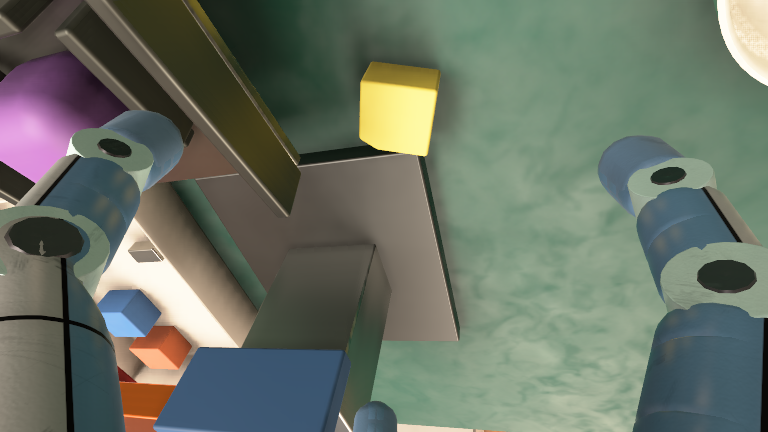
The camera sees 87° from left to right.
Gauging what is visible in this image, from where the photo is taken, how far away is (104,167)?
84 millimetres

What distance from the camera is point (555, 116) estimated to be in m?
0.253

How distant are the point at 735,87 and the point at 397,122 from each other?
189 millimetres

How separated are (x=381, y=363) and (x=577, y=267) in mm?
261

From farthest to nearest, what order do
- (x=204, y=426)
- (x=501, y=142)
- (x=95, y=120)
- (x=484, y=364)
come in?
1. (x=484, y=364)
2. (x=501, y=142)
3. (x=204, y=426)
4. (x=95, y=120)

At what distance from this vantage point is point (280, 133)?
21.5 cm

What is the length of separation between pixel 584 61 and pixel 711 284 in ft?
0.666

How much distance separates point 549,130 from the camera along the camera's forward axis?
0.260 metres

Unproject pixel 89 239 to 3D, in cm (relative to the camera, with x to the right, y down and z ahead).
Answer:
(-5.1, 0.4, 6.9)

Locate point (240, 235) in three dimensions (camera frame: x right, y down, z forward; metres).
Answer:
(-0.124, 0.017, 0.350)

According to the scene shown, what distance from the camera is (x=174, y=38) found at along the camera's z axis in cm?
13.8

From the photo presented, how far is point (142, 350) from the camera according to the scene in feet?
1.595

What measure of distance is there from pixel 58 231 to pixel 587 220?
311 millimetres

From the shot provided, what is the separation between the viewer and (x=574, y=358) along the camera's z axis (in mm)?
413

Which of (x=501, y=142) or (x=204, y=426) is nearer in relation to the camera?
(x=204, y=426)

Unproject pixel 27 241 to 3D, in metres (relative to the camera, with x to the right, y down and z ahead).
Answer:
(-0.055, 0.004, 0.062)

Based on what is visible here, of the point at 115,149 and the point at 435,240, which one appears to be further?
the point at 435,240

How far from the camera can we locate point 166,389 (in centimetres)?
28.0

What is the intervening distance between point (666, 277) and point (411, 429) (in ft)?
6.659

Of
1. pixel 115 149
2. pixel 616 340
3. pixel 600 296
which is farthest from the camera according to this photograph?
pixel 616 340

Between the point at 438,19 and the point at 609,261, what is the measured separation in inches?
9.05

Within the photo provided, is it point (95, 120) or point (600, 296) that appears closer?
point (95, 120)

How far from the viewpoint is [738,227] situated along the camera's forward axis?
72mm
